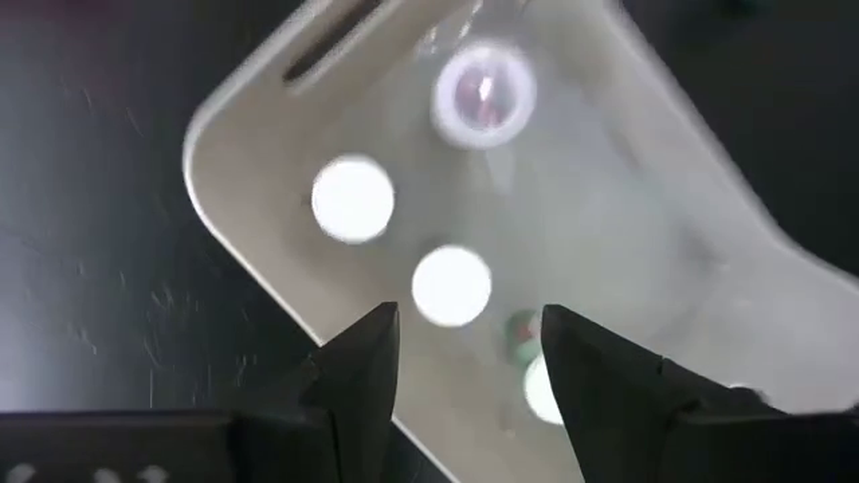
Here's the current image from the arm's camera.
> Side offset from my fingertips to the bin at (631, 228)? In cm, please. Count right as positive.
8.4
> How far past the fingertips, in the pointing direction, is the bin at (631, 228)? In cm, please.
10.1
